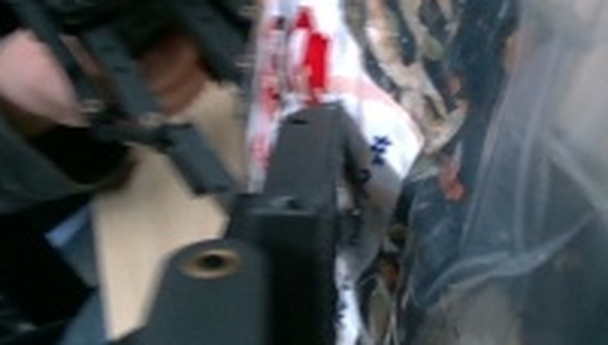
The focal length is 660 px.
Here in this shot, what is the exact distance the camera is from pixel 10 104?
35.5 cm

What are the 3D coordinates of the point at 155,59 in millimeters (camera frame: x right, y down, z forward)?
(-59, -46, 265)

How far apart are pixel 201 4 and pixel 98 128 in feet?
0.198

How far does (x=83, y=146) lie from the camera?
0.389 meters

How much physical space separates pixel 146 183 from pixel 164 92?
0.129 m

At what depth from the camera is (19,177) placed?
38.5 centimetres

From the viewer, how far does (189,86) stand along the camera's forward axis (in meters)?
0.282

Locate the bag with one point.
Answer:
(424, 49)

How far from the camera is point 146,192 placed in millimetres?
384

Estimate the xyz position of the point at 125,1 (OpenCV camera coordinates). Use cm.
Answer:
(-6.6, -6.4, 24.5)

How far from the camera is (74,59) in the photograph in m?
0.242

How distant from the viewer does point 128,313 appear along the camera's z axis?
0.329 m

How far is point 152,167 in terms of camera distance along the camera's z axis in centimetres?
39.6
